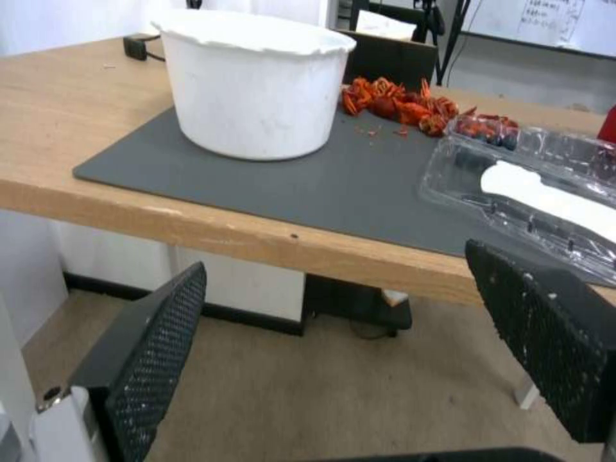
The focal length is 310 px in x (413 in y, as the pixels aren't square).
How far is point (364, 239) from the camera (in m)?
0.250
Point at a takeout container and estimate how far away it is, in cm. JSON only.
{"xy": [255, 79], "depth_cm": 28.1}
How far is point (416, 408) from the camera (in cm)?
105.1
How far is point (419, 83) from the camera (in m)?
0.659
